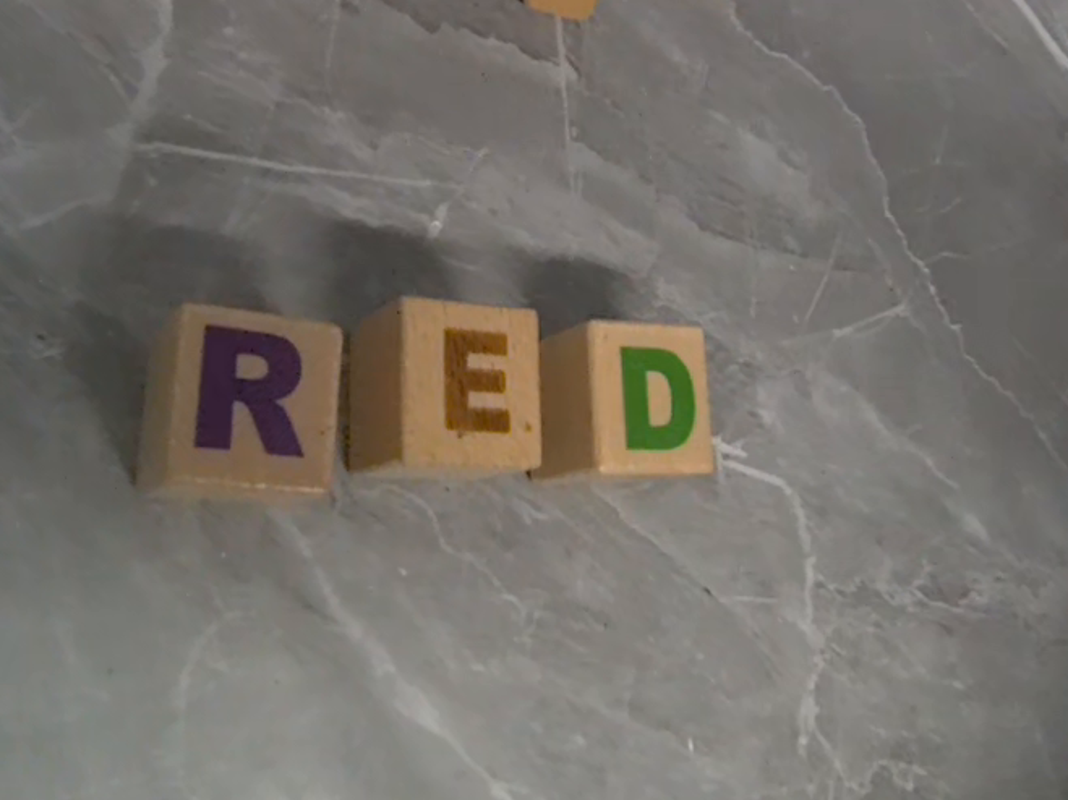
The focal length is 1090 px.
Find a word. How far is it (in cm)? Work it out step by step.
Pixel: (441, 399)
Edges: (145, 405), (704, 388)
Size in the image = √((704 − 145)² + (405 − 388)²) = 559 px
Actual size ≈ 11.1 cm
Distance = focal length × actual size ÷ size in the image = 1090 × 11.1 ÷ 559 = 21.6 cm
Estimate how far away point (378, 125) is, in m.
0.24
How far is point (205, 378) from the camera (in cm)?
18.4
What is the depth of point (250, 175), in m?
0.23
